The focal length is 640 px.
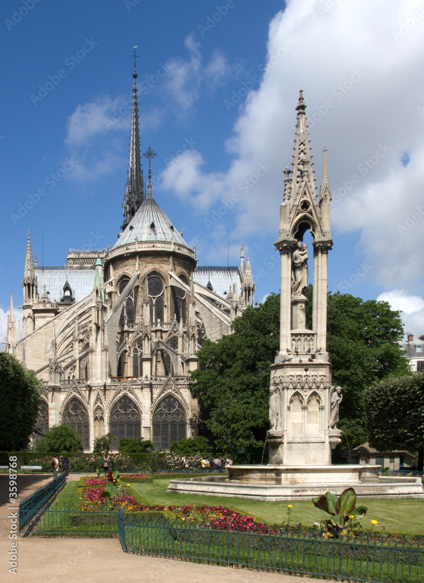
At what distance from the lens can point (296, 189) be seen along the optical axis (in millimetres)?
19797

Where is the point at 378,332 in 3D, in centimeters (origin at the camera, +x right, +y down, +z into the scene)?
(1329, 322, 5100)

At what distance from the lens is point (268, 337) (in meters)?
38.3

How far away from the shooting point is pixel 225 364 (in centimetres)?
4656

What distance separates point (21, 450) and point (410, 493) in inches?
1407

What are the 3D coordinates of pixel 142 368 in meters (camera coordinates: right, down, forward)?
(-6.08, 6.74, 56.41)

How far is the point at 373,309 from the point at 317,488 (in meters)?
37.6

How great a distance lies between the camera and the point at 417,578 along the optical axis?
342 inches

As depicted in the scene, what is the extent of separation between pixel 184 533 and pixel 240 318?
1307 inches

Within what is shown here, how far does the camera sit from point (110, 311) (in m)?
61.1

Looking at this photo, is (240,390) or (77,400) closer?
(240,390)

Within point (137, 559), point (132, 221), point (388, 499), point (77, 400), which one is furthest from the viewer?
point (132, 221)

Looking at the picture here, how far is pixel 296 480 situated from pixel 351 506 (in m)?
6.34

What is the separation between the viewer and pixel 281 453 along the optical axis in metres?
17.6

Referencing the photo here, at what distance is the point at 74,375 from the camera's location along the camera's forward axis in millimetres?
58844

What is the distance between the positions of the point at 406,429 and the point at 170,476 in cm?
1267

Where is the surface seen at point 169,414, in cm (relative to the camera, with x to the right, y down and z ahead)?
(-362, 1040, 5409)

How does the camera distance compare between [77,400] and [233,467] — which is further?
[77,400]

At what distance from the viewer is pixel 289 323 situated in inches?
741

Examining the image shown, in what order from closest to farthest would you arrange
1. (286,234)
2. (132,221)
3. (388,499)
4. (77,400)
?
(388,499)
(286,234)
(77,400)
(132,221)

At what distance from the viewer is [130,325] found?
64062mm

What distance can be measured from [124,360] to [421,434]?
3502cm
